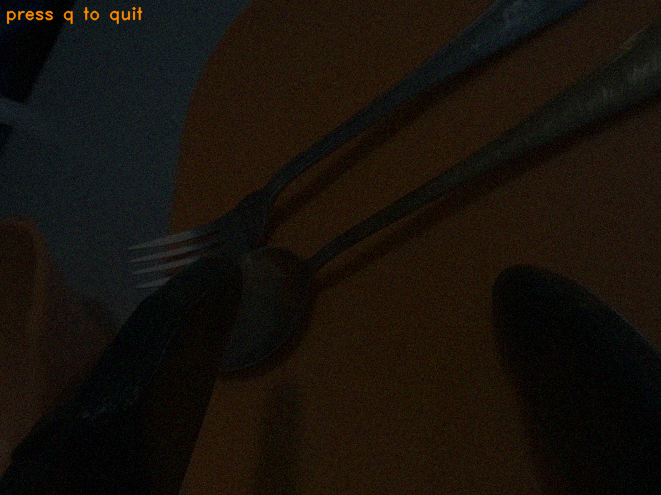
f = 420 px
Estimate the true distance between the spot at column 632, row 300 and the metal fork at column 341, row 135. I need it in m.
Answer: The distance is about 0.091 m.
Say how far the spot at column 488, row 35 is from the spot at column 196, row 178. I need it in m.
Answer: Close to 0.124 m.
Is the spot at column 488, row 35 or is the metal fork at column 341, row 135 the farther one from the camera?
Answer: the metal fork at column 341, row 135
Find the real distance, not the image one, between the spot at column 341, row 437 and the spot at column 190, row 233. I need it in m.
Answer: 0.095 m or so.
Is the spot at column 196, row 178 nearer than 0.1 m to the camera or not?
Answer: no
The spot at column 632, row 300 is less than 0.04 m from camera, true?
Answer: no
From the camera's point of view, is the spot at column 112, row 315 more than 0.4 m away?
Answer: no
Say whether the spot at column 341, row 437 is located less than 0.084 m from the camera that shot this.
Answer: no
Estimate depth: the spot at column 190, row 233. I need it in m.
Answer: That's 0.164 m.
